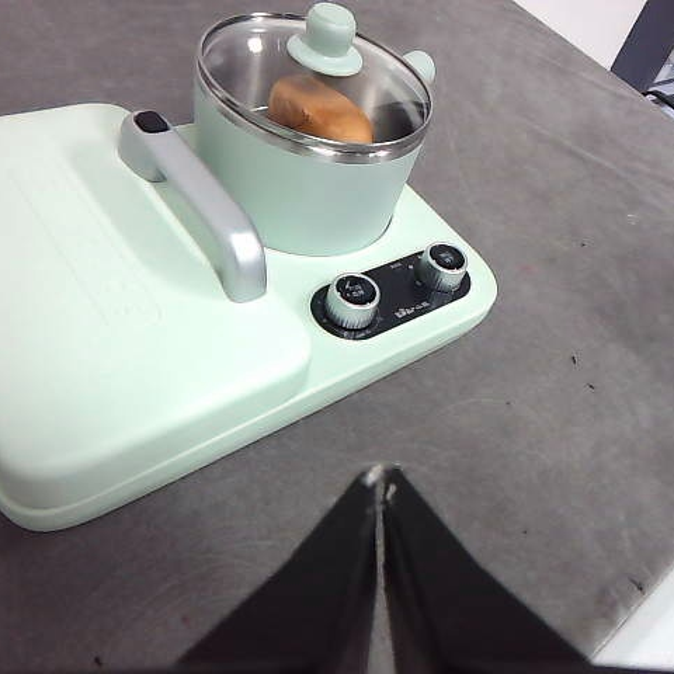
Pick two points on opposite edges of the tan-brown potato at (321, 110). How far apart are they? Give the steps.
Actual span ~ 7.5 cm
Edges: (270, 90), (373, 130)
Apparent span = sqrt((373 - 270)**2 + (130 - 90)**2) = 110 px
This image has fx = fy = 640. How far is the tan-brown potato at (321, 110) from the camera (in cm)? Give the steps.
Distance = focal length * actual span / apparent span = 640 * 7.5 / 110 = 43.6 cm
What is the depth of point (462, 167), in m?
0.677
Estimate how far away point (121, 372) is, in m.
0.309
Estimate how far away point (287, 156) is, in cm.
38.0
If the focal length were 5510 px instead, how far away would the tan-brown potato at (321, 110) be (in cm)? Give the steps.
Distance = focal length * actual span / apparent span = 5510 * 7.5 / 110 = 375.7 cm
